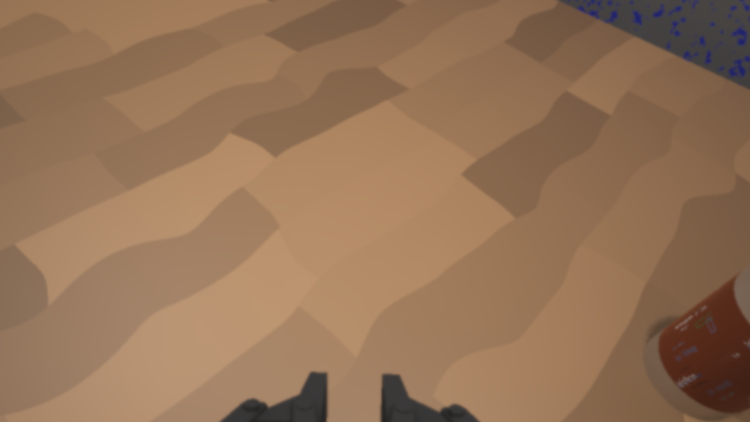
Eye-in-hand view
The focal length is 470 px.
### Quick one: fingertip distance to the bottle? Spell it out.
Nineteen centimetres

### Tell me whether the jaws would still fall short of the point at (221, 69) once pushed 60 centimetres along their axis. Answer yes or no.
No

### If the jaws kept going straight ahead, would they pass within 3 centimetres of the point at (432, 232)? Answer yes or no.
No

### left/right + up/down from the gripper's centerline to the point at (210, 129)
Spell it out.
Twelve centimetres left, nine centimetres up

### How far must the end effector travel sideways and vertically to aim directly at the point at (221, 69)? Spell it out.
Twelve centimetres left, fourteen centimetres up

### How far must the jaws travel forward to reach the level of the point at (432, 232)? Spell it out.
Eighteen centimetres

